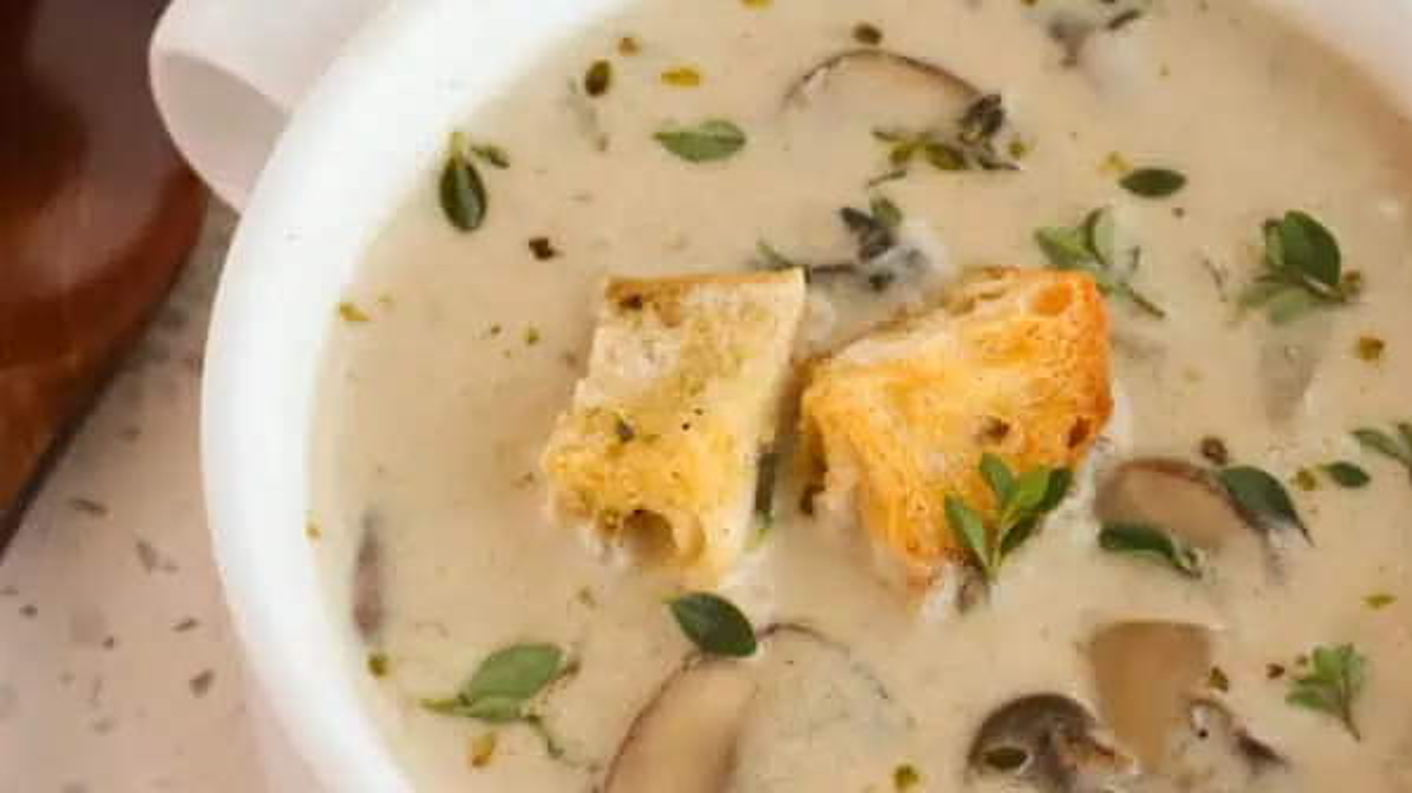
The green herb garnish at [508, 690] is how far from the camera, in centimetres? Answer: 42.2 cm
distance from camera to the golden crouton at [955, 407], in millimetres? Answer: 425 mm
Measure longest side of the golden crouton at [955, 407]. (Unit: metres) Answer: 0.030 m
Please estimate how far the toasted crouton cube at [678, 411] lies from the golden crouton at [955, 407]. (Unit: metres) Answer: 0.023 m
